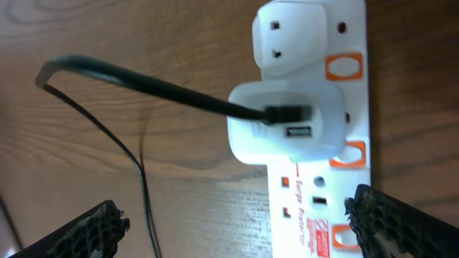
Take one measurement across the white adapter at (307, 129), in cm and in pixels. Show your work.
Real span ≈ 8.7 cm
Opposite edges: (228, 129), (368, 129)
Span in the image = 368 - 228 = 140 px
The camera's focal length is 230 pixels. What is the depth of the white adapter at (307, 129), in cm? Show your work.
Depth = focal length × real span / span in the image = 230 × 8.7 / 140 = 14.3 cm
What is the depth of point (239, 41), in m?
0.197
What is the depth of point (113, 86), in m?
0.277
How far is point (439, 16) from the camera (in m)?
0.137
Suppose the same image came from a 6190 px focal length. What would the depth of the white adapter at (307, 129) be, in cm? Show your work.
Depth = focal length × real span / span in the image = 6190 × 8.7 / 140 = 384.7 cm
